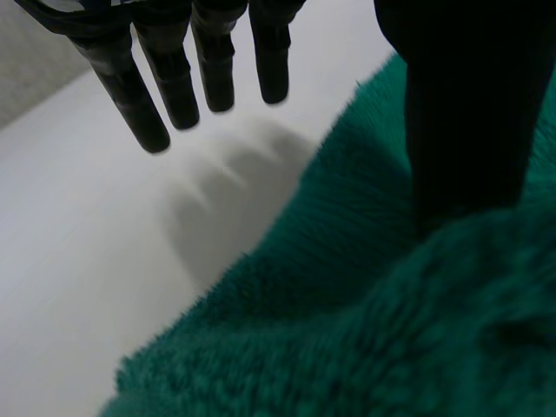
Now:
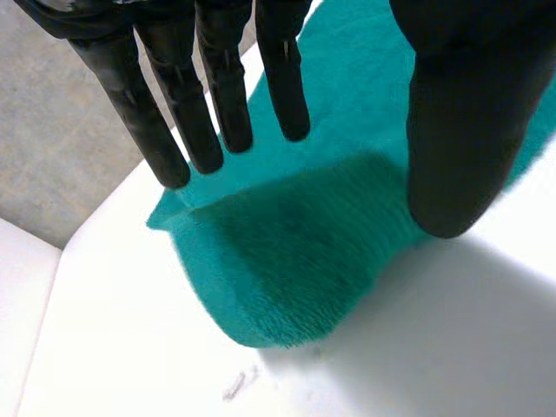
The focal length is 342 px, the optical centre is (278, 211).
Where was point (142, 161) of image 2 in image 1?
[13, 122]
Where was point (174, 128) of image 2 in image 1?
[64, 88]
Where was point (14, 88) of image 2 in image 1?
out of view
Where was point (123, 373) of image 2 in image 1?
out of view
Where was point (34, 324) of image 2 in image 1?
out of view
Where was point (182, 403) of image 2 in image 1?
out of view
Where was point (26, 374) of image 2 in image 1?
out of view
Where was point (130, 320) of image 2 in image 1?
out of view
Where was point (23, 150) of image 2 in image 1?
out of view
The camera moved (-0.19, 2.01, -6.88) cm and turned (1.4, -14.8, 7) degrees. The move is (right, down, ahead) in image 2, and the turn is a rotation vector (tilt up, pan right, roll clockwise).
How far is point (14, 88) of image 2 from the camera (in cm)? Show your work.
In image 1: out of view, so can't triangulate
Depth by eye ~ 55.1 cm
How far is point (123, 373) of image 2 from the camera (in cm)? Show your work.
In image 1: out of view, so can't triangulate
Depth by eye ~ 27.0 cm
